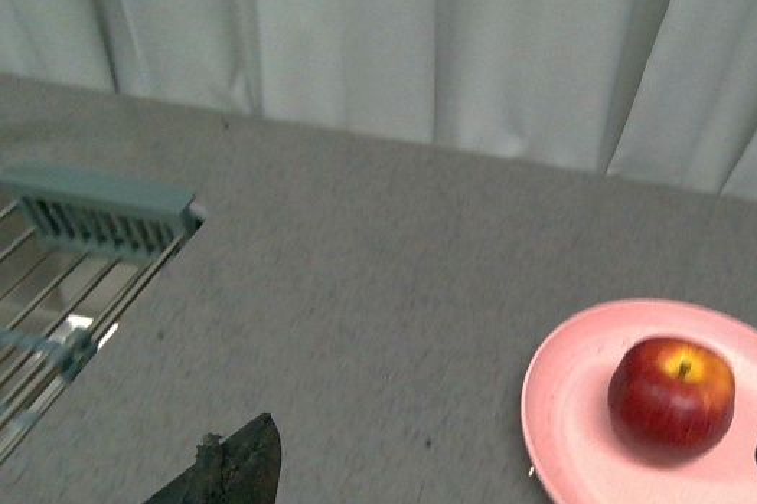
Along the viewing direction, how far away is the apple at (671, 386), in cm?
34.0 centimetres

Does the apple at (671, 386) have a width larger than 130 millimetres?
nope

